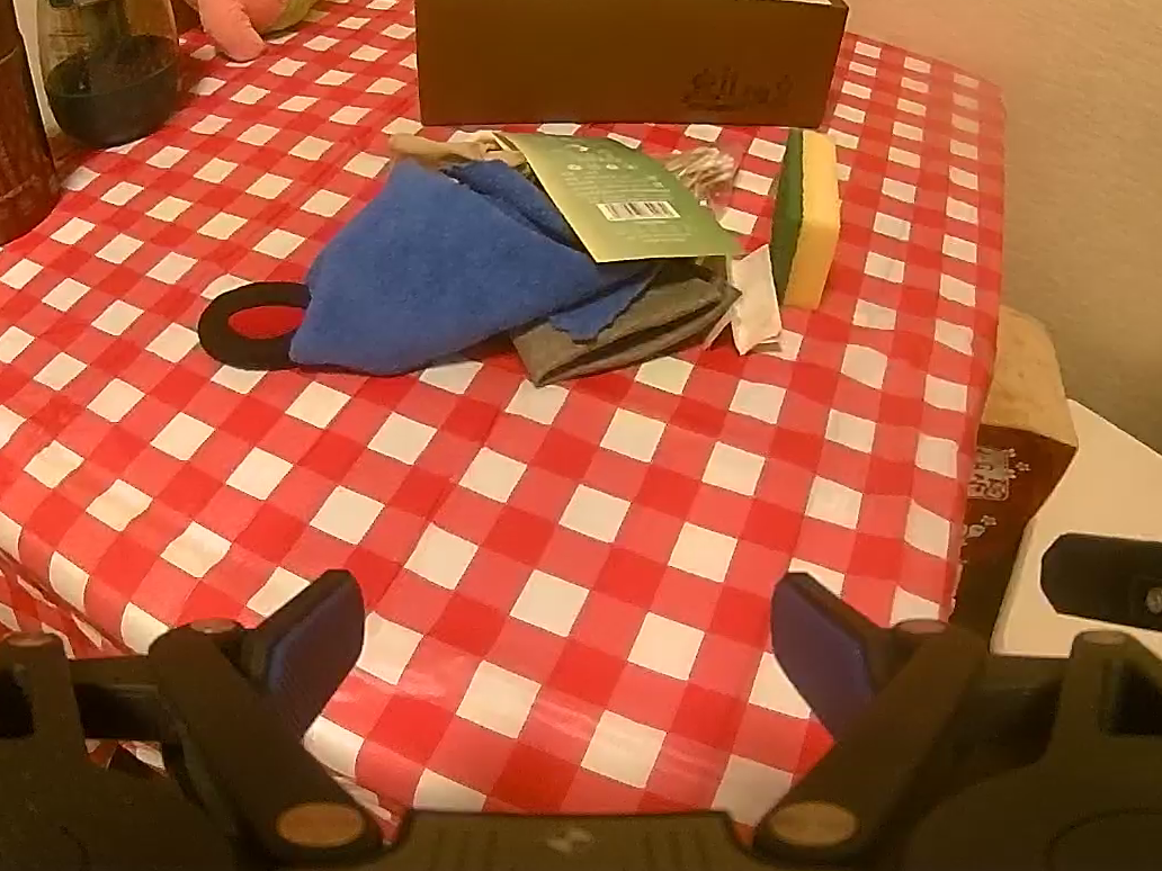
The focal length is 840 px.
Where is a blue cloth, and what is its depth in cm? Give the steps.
Position in the image: (449, 259)
Opposite edges: (310, 268), (650, 268)
Apparent size = 650 - 310 = 340 px
Real size: about 19.1 cm
Depth = focal length * real size / apparent size = 840 * 19.1 / 340 = 47.2 cm
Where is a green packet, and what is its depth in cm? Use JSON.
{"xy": [618, 198], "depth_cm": 50.5}
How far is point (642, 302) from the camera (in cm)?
47.0
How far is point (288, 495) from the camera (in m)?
0.399
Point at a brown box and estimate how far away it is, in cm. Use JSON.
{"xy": [543, 10], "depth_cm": 58.1}
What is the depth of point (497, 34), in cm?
59.2
